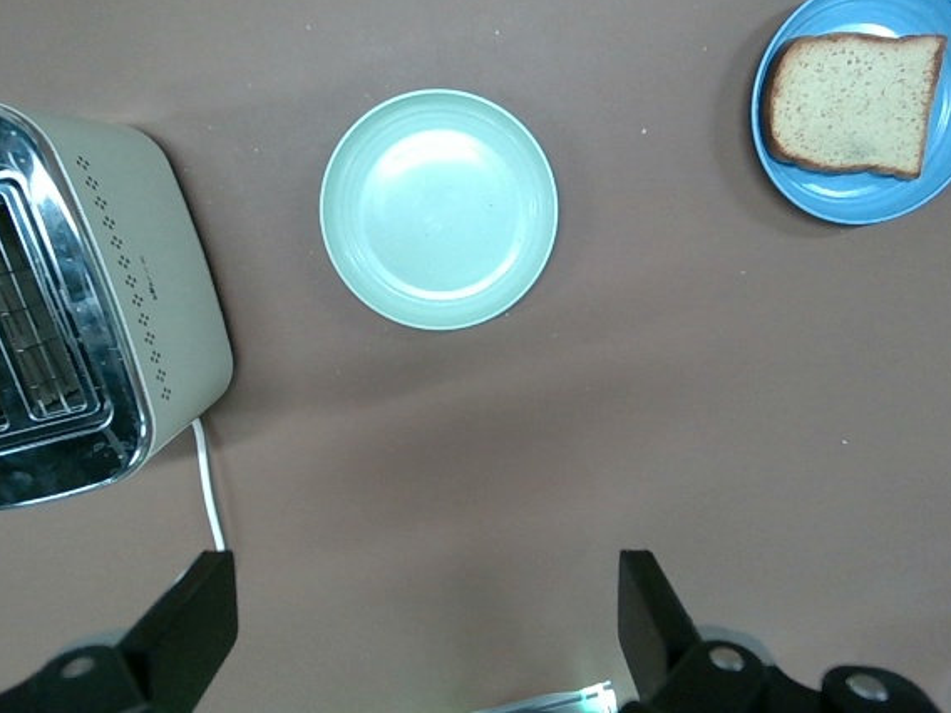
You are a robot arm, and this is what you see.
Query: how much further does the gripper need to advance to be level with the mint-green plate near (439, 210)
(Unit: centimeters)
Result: approximately 40.6 cm
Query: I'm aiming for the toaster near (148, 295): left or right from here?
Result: left
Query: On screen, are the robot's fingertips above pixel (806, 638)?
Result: yep
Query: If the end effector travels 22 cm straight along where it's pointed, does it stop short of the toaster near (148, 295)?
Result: yep
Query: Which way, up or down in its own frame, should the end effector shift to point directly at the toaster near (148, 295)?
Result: up
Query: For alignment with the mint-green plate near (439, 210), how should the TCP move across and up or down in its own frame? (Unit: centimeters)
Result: left by 1.7 cm / up by 12.0 cm
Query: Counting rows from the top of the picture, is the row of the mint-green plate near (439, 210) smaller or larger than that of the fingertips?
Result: smaller
